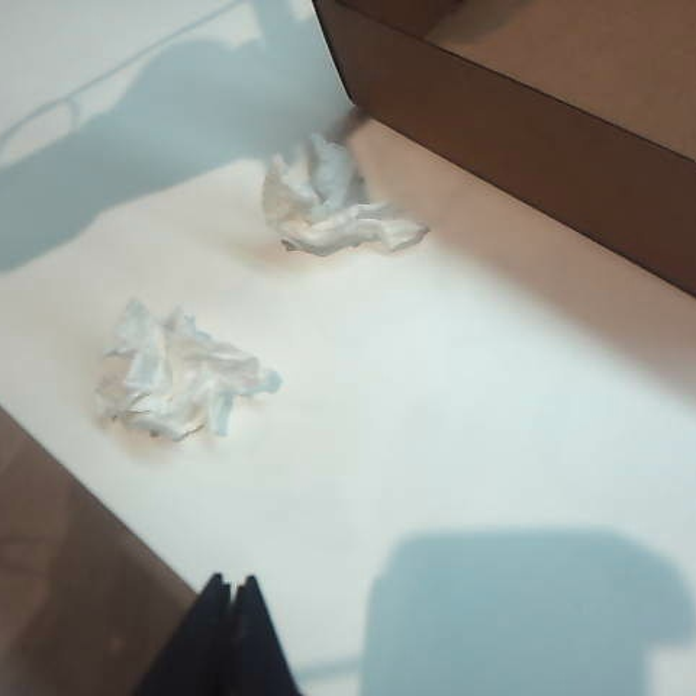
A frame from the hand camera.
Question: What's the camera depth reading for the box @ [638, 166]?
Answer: 185 mm.

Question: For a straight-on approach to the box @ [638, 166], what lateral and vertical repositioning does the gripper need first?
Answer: Right by 102 mm, up by 28 mm.

